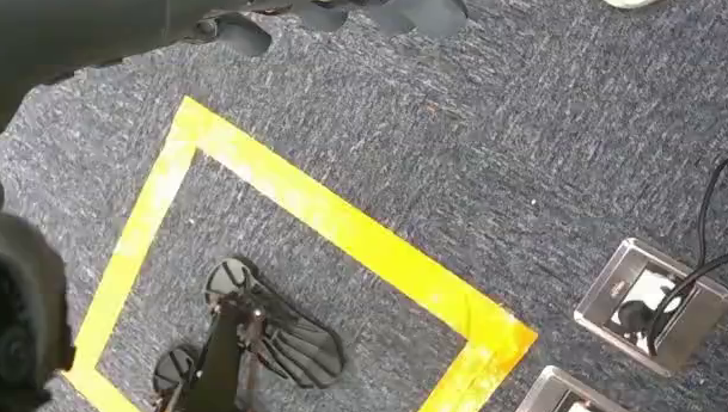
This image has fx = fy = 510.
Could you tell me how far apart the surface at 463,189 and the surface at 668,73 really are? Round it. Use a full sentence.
The surface at 463,189 and the surface at 668,73 sit about 9 inches from each other.
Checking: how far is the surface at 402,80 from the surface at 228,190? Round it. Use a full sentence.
The distance separating the surface at 402,80 and the surface at 228,190 is roughly 11 inches.
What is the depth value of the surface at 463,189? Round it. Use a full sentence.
Seen from the camera, the surface at 463,189 lies at a depth of 23 inches.
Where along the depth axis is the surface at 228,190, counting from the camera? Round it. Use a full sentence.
From the viewpoint of this photo, the surface at 228,190 is 27 inches away.
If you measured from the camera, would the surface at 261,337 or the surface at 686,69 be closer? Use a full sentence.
From the camera's viewpoint, the closer of the surface at 261,337 and the surface at 686,69 is the surface at 686,69.
